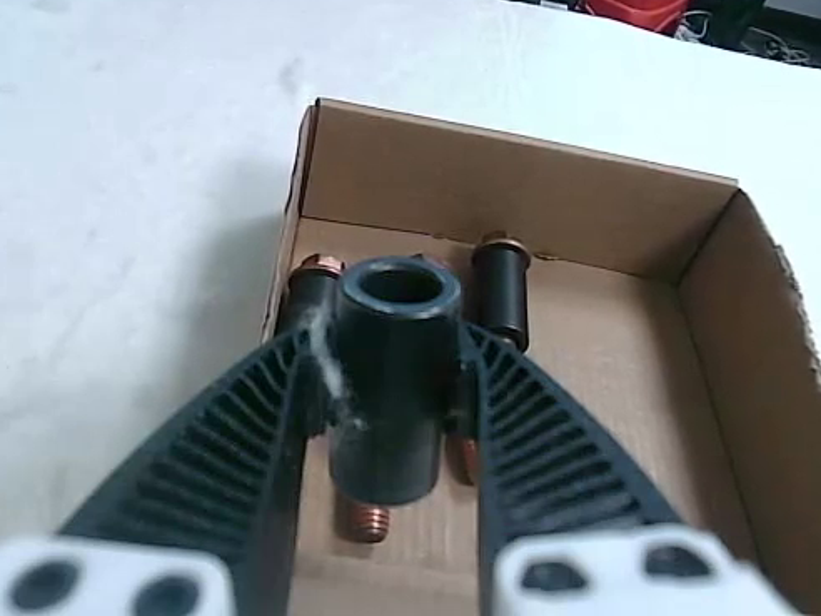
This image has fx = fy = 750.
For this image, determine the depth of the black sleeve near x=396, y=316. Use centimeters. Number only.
12
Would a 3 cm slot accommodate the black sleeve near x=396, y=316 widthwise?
yes
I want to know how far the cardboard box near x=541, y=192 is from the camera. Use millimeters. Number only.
275
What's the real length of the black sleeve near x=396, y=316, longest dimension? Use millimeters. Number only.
43
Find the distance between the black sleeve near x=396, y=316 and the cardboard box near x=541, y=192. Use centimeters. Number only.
17
